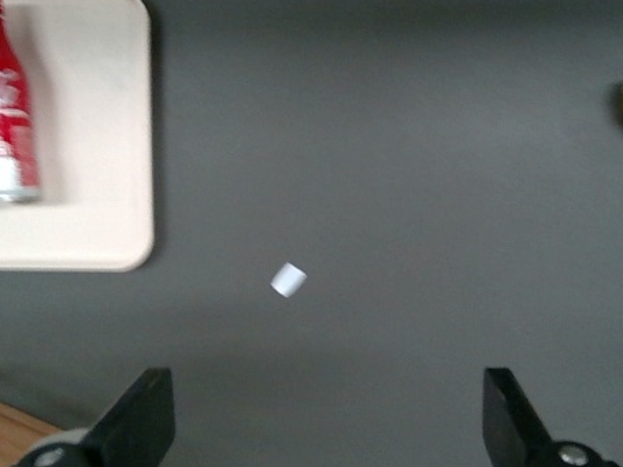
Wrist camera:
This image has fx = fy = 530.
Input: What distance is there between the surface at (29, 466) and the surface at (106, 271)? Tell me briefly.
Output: ~45.1 centimeters
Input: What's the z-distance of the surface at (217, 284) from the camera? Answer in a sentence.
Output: That's 51.9 centimeters.
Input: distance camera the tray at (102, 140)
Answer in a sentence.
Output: The camera is 51.5 centimeters from the tray at (102, 140).
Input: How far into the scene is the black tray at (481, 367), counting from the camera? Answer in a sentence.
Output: This image doesn't seem to have a black tray in it.
